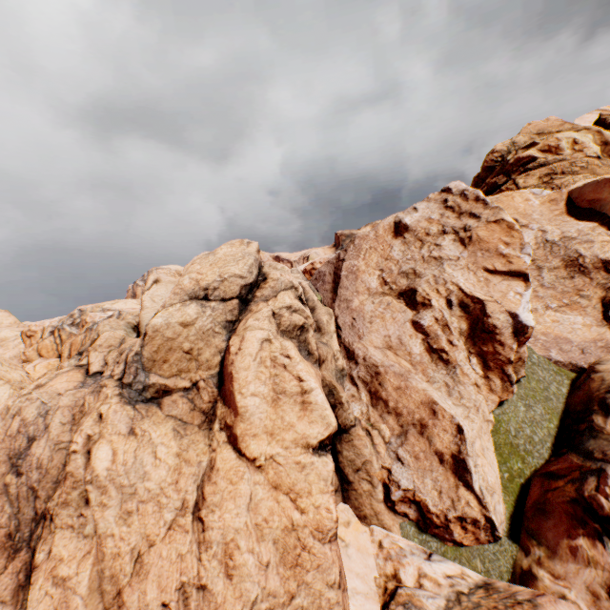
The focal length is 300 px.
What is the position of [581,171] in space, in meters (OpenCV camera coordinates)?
(10.88, -5.26, 11.98)

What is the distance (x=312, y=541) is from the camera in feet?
15.4

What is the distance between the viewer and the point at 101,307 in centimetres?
6209

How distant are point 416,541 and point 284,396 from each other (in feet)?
12.2

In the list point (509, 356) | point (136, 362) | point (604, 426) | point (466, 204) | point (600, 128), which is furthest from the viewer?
point (600, 128)

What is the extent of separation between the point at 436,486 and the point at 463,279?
4.72m

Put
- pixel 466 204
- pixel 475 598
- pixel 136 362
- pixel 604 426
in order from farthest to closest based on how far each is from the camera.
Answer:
1. pixel 466 204
2. pixel 136 362
3. pixel 604 426
4. pixel 475 598

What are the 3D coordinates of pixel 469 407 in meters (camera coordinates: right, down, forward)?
(3.61, 2.25, 6.69)

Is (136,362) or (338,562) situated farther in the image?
(136,362)

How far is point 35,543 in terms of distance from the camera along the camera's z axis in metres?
6.00

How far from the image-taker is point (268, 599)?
4.57 meters

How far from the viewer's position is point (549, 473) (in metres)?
5.50

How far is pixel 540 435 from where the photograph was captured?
20.9ft

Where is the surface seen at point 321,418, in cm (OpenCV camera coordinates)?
(29, 201, 538)

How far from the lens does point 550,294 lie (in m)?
8.73

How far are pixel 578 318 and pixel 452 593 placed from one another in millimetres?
7253

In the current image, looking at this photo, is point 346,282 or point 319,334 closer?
point 319,334

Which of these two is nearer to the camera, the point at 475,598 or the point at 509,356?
the point at 475,598

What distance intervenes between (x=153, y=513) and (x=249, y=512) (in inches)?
74.3

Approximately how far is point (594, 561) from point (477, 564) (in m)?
1.68

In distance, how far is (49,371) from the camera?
51.8m

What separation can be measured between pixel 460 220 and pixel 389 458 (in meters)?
6.59

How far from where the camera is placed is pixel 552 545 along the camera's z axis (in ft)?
16.3
